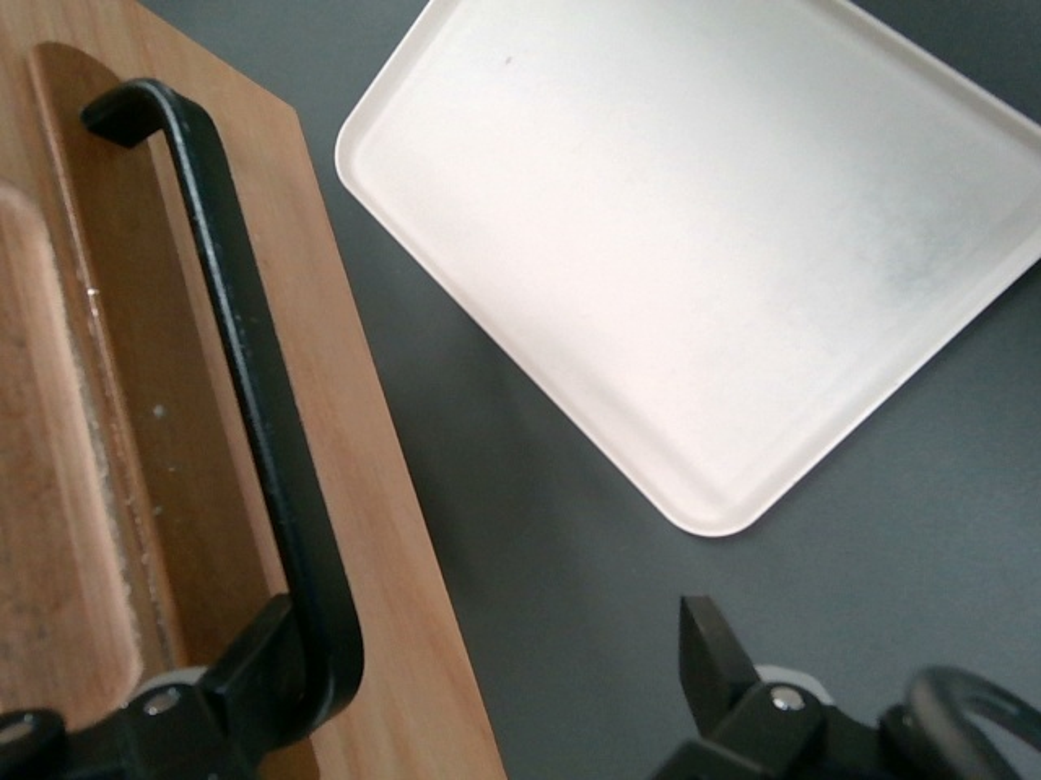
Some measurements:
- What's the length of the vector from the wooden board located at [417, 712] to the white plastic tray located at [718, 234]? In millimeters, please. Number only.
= 292
